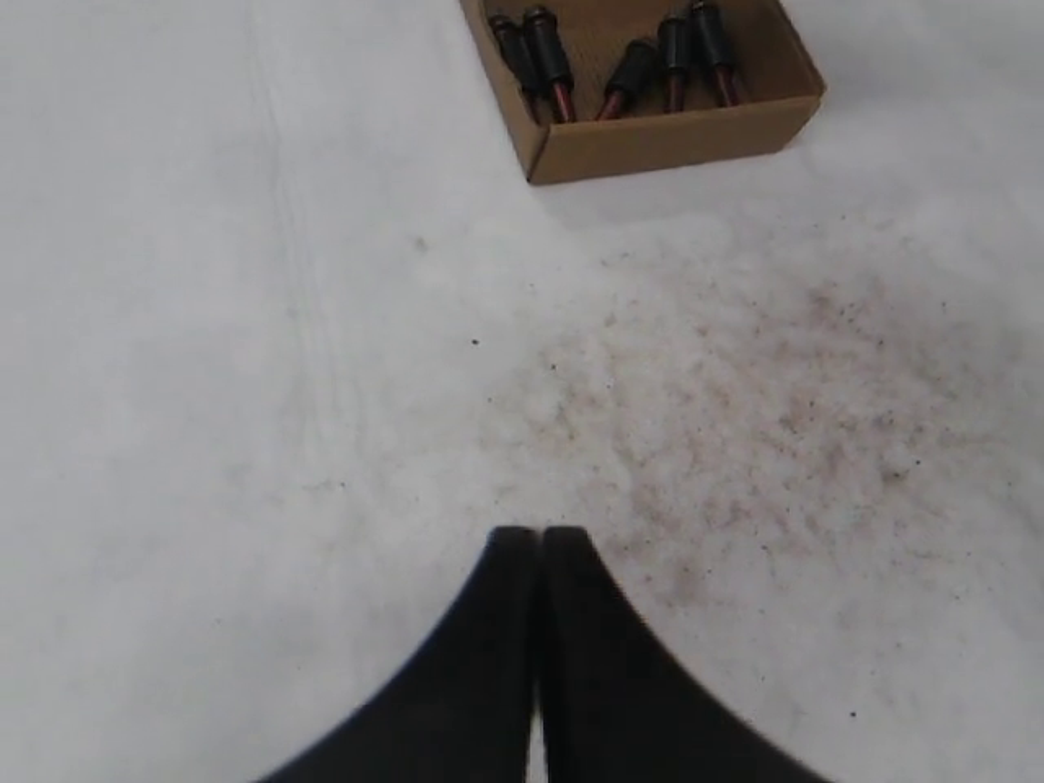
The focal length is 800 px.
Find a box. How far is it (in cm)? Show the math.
Location: (669, 145)
Endpoints: (493, 92), (824, 92)
Span in the image = 824 - 493 = 331 px
True span ≈ 17.0 cm
Depth = focal length * true span / span in the image = 800 * 17.0 / 331 = 41.1 cm
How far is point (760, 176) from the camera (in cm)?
43.5
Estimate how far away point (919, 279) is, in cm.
42.5
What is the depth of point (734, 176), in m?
0.43
